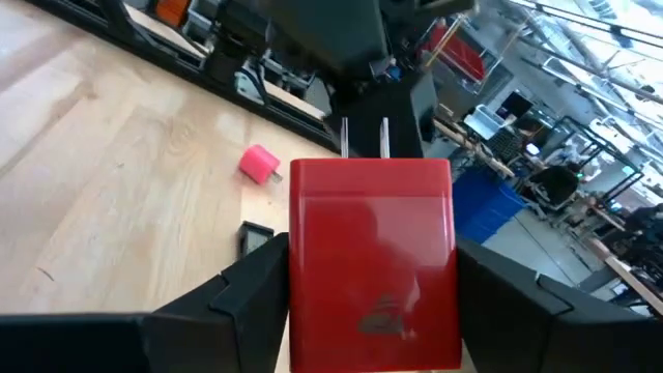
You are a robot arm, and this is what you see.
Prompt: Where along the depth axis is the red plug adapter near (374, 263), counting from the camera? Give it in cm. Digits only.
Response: 8.2

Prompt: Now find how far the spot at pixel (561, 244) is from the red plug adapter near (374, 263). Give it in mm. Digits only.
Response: 6078

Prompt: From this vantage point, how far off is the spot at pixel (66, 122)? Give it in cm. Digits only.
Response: 31.7

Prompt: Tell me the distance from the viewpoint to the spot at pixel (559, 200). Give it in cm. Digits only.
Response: 518.7

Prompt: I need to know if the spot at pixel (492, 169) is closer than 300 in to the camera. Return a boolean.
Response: true

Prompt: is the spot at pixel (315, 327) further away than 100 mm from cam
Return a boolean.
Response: false

